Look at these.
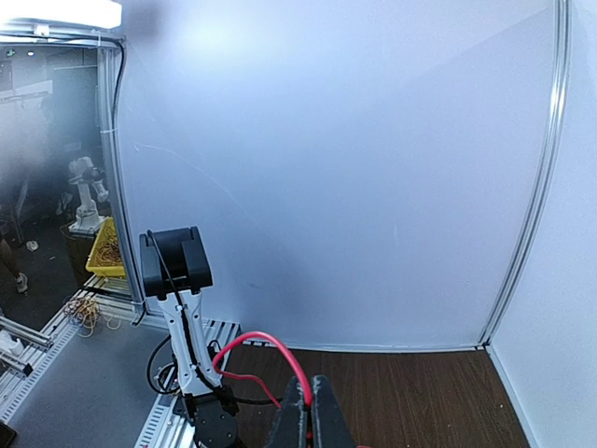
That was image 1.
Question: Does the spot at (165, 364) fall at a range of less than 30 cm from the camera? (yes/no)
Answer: no

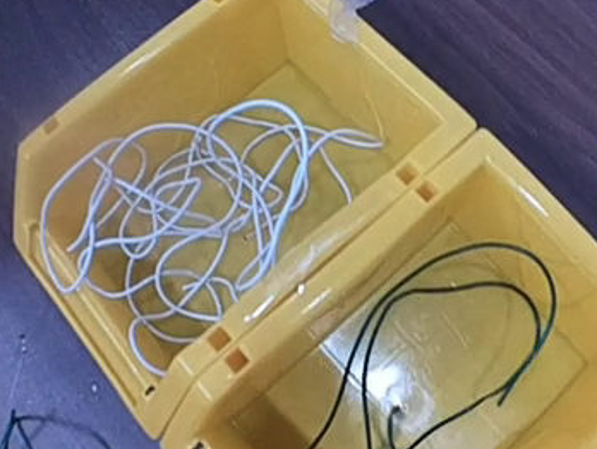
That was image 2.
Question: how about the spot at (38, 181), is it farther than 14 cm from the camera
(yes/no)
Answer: yes

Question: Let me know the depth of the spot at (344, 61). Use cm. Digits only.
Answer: 24.7

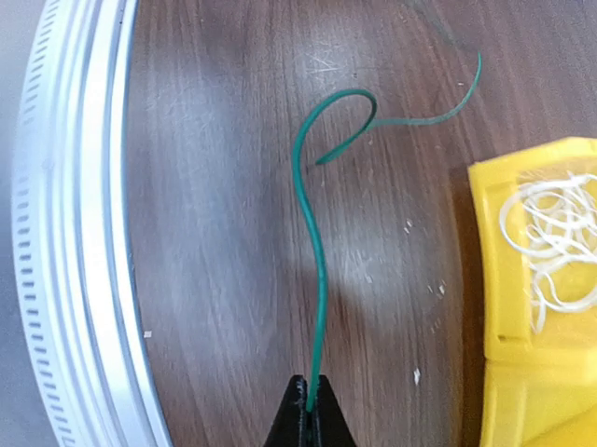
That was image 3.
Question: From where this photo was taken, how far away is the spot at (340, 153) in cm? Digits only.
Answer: 18.6

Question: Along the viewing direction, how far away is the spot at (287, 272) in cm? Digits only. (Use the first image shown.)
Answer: 74.6

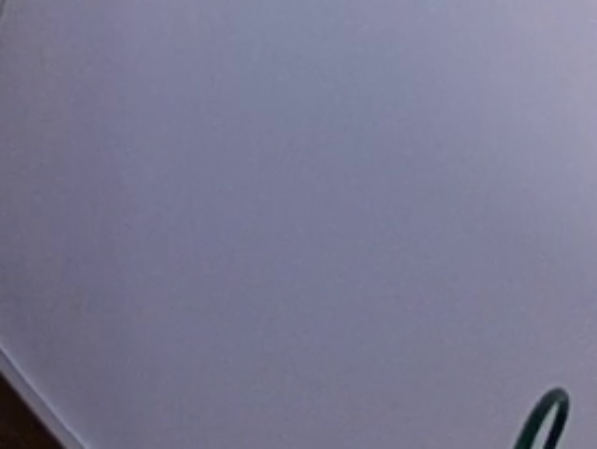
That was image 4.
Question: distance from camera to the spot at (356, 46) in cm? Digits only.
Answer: 55.6

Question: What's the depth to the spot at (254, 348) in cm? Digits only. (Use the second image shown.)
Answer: 19.2

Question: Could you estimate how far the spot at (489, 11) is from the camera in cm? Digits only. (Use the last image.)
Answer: 49.0

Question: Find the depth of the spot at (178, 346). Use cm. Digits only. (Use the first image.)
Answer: 38.6

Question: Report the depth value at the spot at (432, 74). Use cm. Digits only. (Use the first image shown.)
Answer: 54.3

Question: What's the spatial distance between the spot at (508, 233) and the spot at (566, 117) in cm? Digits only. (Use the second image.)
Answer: 10.7

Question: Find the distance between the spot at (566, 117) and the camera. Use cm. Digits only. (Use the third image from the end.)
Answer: 29.0

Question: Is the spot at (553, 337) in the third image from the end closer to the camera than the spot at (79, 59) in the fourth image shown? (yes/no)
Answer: yes

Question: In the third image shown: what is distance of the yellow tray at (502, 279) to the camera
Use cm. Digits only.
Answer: 15.2

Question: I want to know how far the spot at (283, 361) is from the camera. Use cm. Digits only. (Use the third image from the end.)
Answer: 22.5

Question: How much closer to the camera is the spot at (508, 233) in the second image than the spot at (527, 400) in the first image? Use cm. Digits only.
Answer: 31.5

